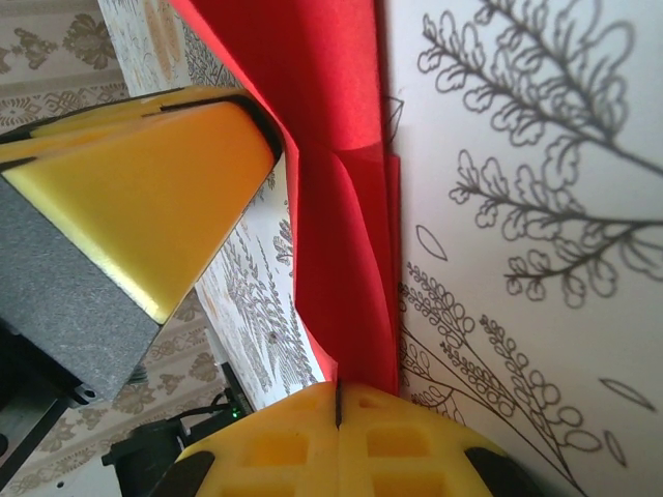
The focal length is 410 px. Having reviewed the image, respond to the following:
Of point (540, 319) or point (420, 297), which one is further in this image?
point (420, 297)

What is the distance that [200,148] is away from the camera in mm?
73

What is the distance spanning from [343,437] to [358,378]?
2.2 centimetres

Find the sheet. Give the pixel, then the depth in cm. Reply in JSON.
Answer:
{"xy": [347, 207], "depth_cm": 6.9}

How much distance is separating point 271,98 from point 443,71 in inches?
1.32

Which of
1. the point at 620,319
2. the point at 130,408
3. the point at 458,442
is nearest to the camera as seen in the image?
the point at 620,319

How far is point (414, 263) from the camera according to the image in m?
0.066

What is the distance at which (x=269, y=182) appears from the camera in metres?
0.119

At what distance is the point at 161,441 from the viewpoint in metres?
0.412

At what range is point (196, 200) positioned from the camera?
0.074 m

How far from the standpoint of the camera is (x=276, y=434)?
0.228 feet

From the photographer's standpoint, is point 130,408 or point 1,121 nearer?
point 1,121

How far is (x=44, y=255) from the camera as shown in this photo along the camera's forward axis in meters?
0.070

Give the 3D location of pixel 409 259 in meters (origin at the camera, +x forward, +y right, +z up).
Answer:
(0.067, 0.012, -0.002)

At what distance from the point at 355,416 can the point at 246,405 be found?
0.424 m

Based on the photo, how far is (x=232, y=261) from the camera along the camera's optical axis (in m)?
0.226

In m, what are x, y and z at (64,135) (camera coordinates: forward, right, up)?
(0.084, -0.056, 0.024)
